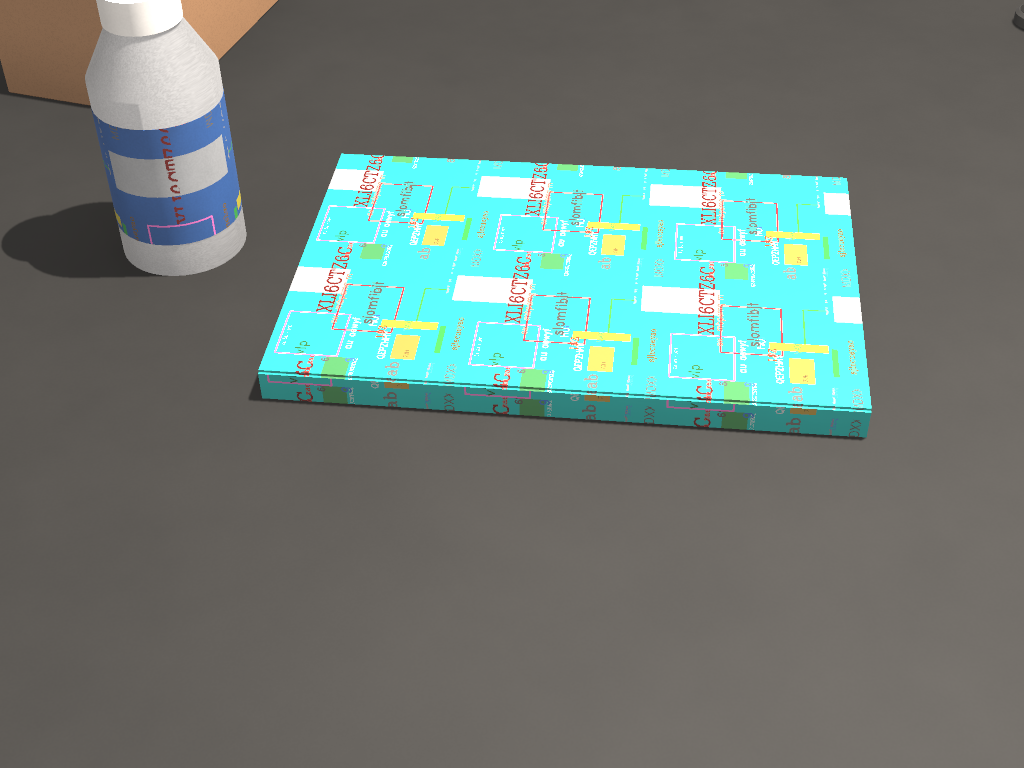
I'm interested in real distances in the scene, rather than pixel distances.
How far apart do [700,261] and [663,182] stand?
2.27 inches

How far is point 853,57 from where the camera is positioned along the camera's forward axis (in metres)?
0.719

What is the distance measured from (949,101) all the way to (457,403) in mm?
310

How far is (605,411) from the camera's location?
1.694 ft

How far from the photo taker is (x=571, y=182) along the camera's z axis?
0.614m

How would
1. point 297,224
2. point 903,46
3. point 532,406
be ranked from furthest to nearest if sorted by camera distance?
point 903,46 > point 297,224 > point 532,406

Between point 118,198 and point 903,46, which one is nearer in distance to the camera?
point 118,198

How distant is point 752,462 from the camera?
0.502 meters

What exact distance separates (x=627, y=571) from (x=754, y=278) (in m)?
0.150

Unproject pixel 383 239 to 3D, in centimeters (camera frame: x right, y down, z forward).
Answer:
(-5.1, -5.8, 58.5)

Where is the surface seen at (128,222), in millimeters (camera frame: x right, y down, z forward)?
(-152, -64, 579)

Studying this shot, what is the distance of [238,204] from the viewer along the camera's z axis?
1.949ft

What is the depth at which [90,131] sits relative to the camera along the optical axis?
0.677 m

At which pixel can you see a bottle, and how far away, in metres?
(164, 139), 0.549 metres

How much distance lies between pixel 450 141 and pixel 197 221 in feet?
0.455

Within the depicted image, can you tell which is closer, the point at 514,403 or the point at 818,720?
the point at 818,720

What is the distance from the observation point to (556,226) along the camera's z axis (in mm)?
590

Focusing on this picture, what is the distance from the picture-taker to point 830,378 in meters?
0.515
